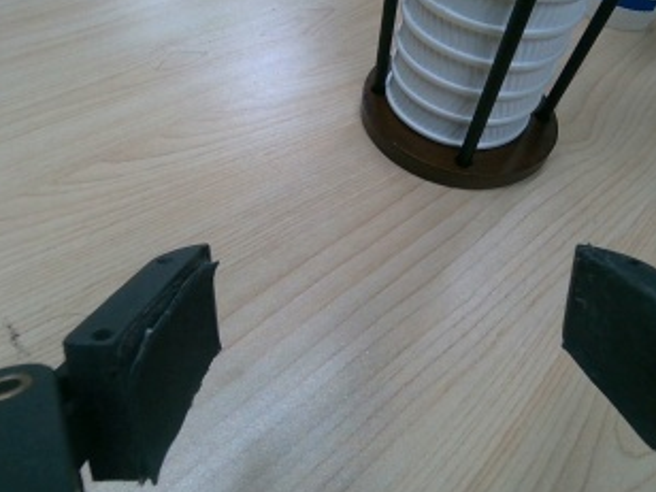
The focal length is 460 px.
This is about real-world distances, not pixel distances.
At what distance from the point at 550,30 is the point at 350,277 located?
0.127m

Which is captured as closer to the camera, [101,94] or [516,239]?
[516,239]

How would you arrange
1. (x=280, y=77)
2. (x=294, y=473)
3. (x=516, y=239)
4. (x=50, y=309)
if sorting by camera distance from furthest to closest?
(x=280, y=77), (x=516, y=239), (x=50, y=309), (x=294, y=473)

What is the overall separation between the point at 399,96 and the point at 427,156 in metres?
0.035

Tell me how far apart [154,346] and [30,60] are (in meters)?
0.260

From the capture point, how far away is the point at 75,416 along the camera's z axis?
6.5 centimetres

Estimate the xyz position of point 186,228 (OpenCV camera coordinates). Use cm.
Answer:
(-6.1, -0.7, 20.1)

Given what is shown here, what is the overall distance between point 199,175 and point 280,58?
10.4 cm

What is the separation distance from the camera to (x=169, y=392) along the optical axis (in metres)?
0.077

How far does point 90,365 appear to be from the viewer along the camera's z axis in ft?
0.210

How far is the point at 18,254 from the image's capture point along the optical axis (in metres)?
0.188

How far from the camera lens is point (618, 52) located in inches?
12.49

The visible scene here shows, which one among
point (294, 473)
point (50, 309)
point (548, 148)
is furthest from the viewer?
point (548, 148)

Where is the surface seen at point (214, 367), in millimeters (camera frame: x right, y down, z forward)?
(-41, 44, 167)

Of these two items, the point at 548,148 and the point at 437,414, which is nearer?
the point at 437,414

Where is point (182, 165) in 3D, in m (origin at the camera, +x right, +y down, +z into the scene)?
(-0.069, -0.039, 0.222)

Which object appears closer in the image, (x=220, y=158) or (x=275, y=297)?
(x=275, y=297)

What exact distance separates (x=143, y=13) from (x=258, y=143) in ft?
0.453

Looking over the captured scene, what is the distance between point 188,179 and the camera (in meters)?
0.217

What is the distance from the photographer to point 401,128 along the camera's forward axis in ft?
0.766

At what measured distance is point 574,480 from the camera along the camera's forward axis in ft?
0.502

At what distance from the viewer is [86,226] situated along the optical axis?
19.8 centimetres

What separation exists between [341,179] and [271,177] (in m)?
0.034
